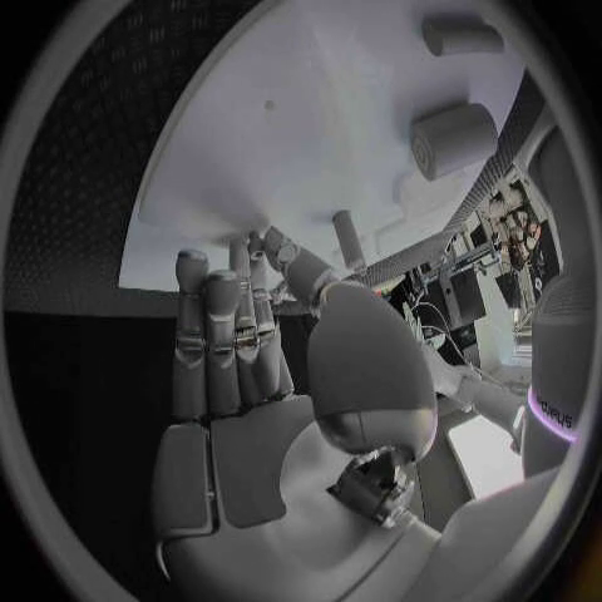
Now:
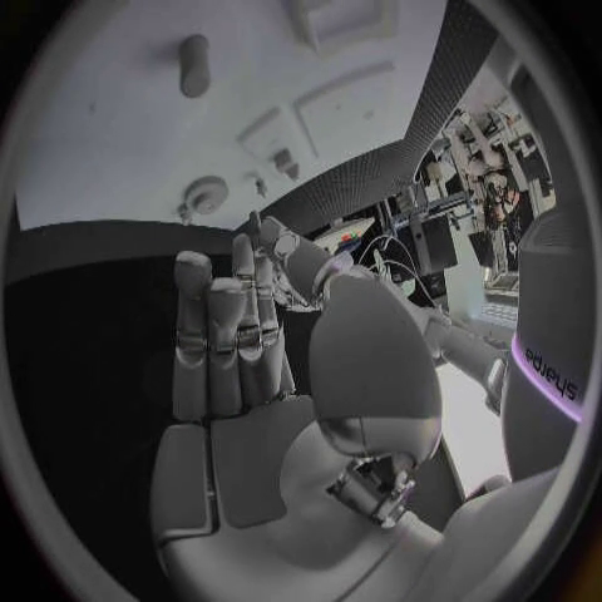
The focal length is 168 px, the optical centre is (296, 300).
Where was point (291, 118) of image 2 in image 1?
[372, 236]
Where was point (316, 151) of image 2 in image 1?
[379, 250]
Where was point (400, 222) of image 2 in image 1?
[431, 278]
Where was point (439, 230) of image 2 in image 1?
[467, 282]
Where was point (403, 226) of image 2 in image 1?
[433, 281]
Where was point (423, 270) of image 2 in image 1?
[453, 324]
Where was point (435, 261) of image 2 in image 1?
[465, 313]
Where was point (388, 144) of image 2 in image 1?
[430, 235]
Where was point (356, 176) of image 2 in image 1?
[401, 257]
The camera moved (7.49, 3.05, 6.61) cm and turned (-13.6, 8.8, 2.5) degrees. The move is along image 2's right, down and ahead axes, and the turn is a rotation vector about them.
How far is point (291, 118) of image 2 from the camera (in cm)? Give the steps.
In image 1: (372, 236)
Lens distortion: too large to triangulate
Estimated depth ≈ 14.1 cm
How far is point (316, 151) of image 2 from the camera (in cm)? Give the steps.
In image 1: (379, 250)
Lens distortion: too large to triangulate
Estimated depth ≈ 20.9 cm
